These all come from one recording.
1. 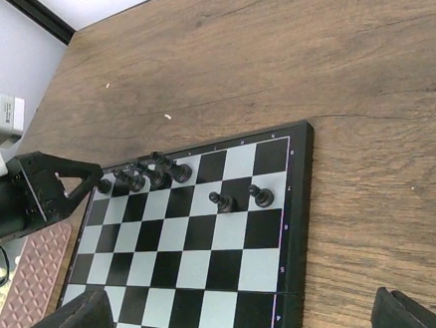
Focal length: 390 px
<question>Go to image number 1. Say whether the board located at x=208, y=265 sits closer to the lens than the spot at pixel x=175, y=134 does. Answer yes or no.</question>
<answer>Yes</answer>
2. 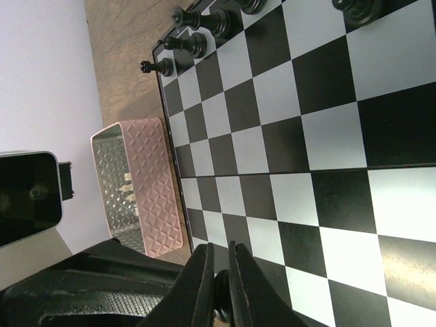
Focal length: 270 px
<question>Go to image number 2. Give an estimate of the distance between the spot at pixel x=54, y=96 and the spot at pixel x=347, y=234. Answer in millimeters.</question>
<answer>I'd say 602 millimetres.</answer>
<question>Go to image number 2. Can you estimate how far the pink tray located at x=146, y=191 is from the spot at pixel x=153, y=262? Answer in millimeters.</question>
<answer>Around 200 millimetres, point to point.</answer>
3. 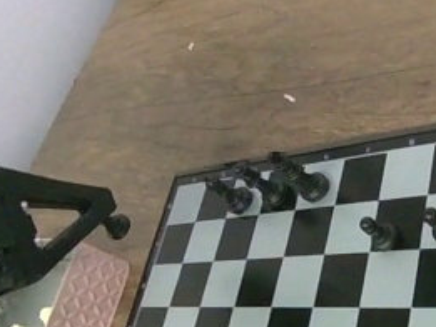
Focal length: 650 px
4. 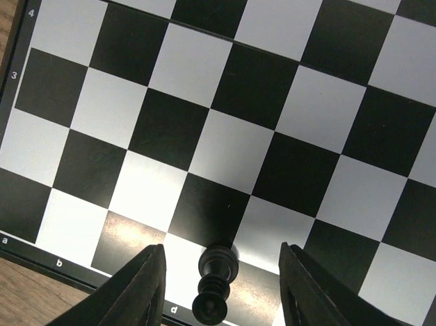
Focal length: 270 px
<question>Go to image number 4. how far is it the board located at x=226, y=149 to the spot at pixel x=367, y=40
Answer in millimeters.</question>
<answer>I'd say 79 millimetres.</answer>
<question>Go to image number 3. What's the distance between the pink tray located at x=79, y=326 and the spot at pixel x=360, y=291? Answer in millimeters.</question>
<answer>Around 242 millimetres.</answer>
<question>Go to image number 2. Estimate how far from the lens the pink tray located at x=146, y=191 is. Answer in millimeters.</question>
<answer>Roughly 312 millimetres from the viewpoint.</answer>
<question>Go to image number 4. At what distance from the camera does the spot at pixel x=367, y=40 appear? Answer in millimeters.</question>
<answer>Around 119 millimetres.</answer>
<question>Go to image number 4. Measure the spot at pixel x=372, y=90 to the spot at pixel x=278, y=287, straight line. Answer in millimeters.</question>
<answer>101 millimetres</answer>
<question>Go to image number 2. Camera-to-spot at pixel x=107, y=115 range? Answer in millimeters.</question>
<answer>Its depth is about 513 millimetres.</answer>
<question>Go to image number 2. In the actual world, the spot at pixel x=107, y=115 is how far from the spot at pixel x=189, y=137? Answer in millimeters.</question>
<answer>It's about 327 millimetres.</answer>
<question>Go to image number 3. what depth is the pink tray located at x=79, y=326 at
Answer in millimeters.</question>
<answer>It's 500 millimetres away.</answer>
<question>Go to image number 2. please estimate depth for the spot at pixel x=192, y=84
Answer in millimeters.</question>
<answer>It's about 231 millimetres away.</answer>
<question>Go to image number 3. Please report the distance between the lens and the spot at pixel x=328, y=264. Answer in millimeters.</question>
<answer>It's 368 millimetres away.</answer>
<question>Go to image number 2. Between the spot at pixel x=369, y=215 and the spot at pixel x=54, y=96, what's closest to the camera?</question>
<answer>The spot at pixel x=369, y=215 is nearer the lens.</answer>
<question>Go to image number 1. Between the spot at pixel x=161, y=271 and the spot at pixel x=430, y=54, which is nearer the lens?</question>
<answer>The spot at pixel x=430, y=54 is closer.</answer>
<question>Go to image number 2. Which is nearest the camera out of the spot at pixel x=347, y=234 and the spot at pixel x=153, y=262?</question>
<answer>Closer: the spot at pixel x=153, y=262</answer>
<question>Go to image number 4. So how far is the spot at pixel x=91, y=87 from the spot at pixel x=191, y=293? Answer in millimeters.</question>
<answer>Somewhere around 112 millimetres.</answer>
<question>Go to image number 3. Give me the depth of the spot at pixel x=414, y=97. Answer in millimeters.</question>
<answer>Somewhere near 405 millimetres.</answer>
